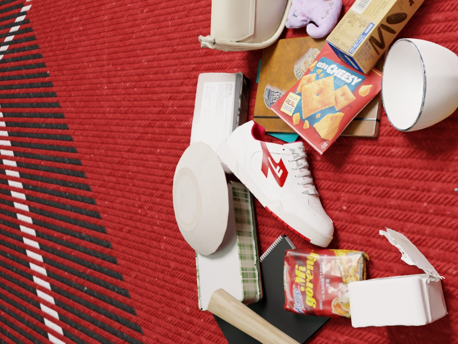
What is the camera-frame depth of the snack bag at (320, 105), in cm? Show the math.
Opposite edges: (373, 67), (307, 141)
Actual size across the line of sight ~ 14.9 cm
Size in pixels = sqrt((373 - 307)**2 + (141 - 67)**2) = 99 px
Focal length ~ 440 px
Distance = focal length * actual size / size in pixels = 440 * 14.9 / 99 = 66.2 cm
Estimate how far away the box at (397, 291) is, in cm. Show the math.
Opposite edges: (348, 285), (441, 285)
Actual size across the line of sight ~ 11.8 cm
Size in pixels = 441 - 348 = 93 px
Distance = focal length * actual size / size in pixels = 440 * 11.8 / 93 = 55.8 cm
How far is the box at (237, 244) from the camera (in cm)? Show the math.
Opposite edges: (233, 181), (243, 303)
Actual size across the line of sight ~ 20.8 cm
Size in pixels = sqrt((243 - 233)**2 + (303 - 181)**2) = 122 px
Distance = focal length * actual size / size in pixels = 440 * 20.8 / 122 = 75.0 cm
